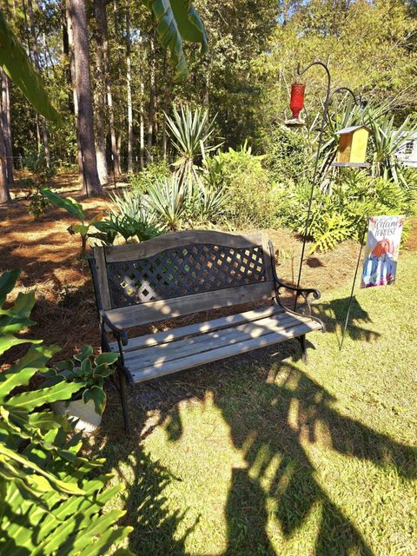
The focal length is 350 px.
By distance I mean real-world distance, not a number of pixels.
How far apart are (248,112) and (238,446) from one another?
21142mm

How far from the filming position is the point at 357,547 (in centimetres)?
181

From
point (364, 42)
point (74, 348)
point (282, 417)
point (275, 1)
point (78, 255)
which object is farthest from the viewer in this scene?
point (275, 1)

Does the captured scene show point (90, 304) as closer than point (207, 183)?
Yes

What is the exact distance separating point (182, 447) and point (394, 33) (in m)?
19.3

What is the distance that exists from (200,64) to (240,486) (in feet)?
64.7

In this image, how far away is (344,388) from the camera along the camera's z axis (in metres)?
3.03

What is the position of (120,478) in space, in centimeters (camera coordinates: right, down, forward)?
(-54, 122, 213)

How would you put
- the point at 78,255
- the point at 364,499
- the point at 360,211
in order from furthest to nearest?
the point at 360,211 > the point at 78,255 > the point at 364,499

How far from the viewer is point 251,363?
11.0 feet

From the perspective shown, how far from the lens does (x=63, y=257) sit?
5781mm

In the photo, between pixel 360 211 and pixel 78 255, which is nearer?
pixel 78 255

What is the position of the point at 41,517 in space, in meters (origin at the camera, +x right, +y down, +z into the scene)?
(-0.60, 0.86, 1.25)

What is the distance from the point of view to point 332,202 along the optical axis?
24.1 ft

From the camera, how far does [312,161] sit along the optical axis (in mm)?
9219

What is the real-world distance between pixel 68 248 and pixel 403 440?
18.6 feet

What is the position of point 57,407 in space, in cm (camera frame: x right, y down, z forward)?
(-100, 86, 232)

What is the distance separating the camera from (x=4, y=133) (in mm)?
12875

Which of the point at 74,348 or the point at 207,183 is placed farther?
the point at 207,183

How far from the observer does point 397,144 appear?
328 inches

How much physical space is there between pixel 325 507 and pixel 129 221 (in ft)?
11.8

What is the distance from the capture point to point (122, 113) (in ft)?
79.2

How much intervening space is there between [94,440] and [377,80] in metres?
16.3
